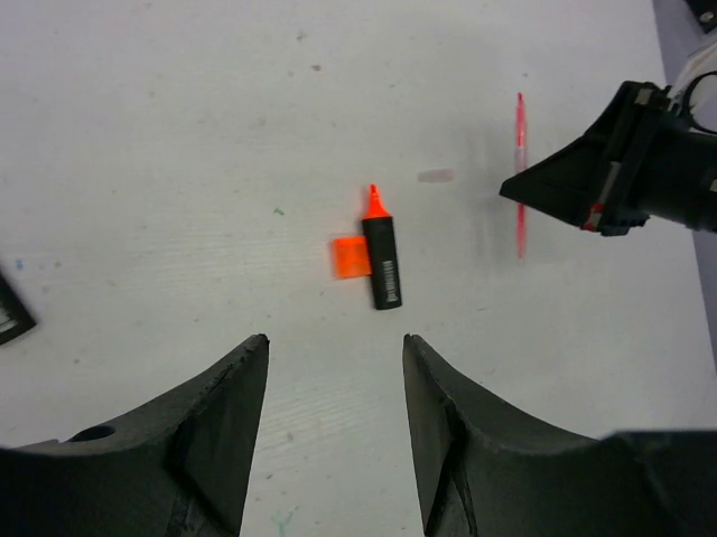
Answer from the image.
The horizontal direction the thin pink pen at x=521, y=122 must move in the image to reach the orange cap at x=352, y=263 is left.
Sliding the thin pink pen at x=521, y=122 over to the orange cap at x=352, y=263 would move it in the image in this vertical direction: down.
